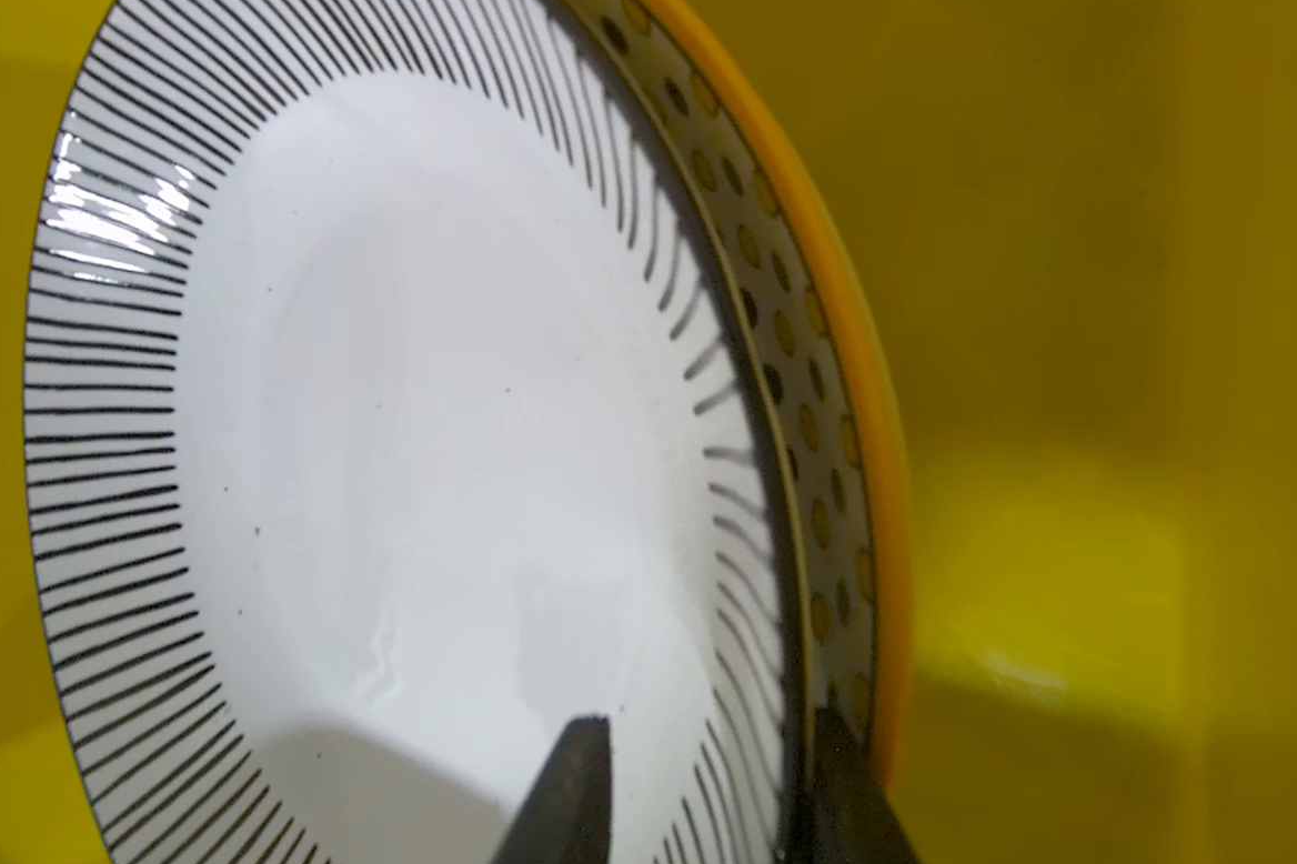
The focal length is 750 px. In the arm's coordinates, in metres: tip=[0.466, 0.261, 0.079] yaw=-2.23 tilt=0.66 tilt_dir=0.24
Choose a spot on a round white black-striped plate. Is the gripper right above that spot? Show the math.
Round white black-striped plate: at (404, 452)
Where the gripper would land: (703, 745)
Offset right in the picture ≈ -0.084 m
Offset up in the picture ≈ 0.021 m
Picture right, in the arm's axes = (cos(yaw), sin(yaw)) = (cos(-2.23), sin(-2.23)) = (-0.612, -0.790)
Picture up, in the arm's axes = (-sin(yaw), cos(yaw)) = (0.790, -0.612)
Move = offset right × picture right + offset up × picture up = -0.084 × (-0.612, -0.790) + 0.021 × (0.790, -0.612) = (0.068, 0.054) m
Target = tip + move = (0.466, 0.261) + (0.068, 0.054) = (0.534, 0.315) m
Distance to move = √(0.068² + 0.054²) = 0.087 m
Lined up (within 0.02 m)? 0.087 ≥ 0.02, so no
